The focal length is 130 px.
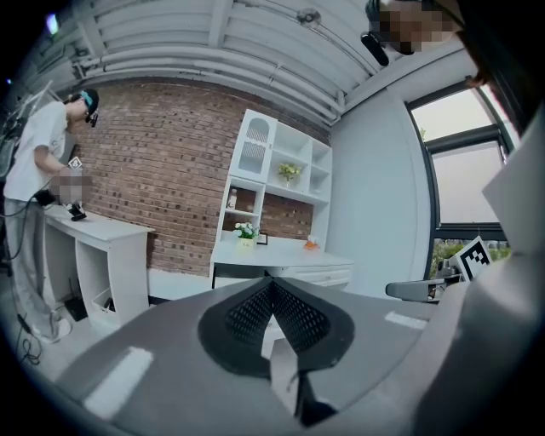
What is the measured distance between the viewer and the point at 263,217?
1.319 meters

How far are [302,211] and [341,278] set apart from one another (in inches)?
34.24

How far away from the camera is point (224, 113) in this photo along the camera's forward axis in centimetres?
116.3

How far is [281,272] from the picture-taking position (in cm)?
70.7

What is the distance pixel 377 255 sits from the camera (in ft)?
3.341

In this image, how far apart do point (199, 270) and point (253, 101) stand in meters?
2.011

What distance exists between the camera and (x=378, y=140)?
1.113 meters

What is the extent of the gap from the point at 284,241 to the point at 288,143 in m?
1.076

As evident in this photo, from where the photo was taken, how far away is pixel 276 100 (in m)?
1.405

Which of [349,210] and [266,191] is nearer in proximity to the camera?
[266,191]

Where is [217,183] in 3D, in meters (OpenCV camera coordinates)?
(-0.517, -0.304, 1.152)

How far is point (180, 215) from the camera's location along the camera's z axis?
1018 mm

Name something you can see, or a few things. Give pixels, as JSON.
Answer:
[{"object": "desk", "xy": [285, 255]}]

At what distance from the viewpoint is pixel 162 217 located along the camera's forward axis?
0.950 metres

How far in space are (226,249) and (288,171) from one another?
88.5cm

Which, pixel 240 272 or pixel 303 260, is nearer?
pixel 303 260

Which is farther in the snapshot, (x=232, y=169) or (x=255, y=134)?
(x=255, y=134)

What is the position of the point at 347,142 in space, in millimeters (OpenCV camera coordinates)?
(1055, -1017, 1506)
